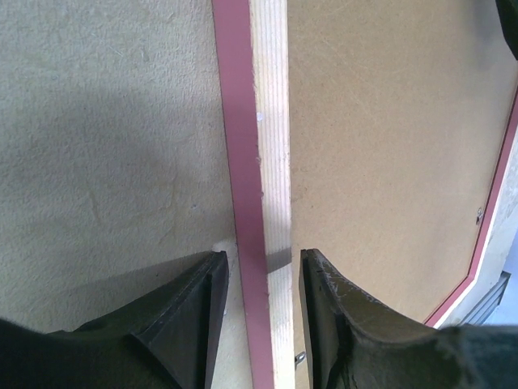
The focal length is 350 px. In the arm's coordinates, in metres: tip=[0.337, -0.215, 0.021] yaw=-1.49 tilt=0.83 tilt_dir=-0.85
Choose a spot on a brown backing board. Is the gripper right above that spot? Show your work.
Brown backing board: at (405, 70)
Where the gripper would land: (262, 256)
Error right in the image ≈ 0.118 m
Error up in the image ≈ 0.073 m
Image right, in the arm's axes = (cos(yaw), sin(yaw)) = (cos(-1.49), sin(-1.49)) = (0.081, -0.997)
Image up, in the arm's axes = (-sin(yaw), cos(yaw)) = (0.997, 0.081)
Move = error right × image right + error up × image up = 0.118 × (0.081, -0.997) + 0.073 × (0.997, 0.081) = (0.082, -0.112) m
Target = tip + move = (0.337, -0.215) + (0.082, -0.112) = (0.419, -0.327) m
Distance to move = √(0.082² + (-0.112)²) = 0.139 m
Lined up (within 0.02 m)? 0.139 ≥ 0.02, so no
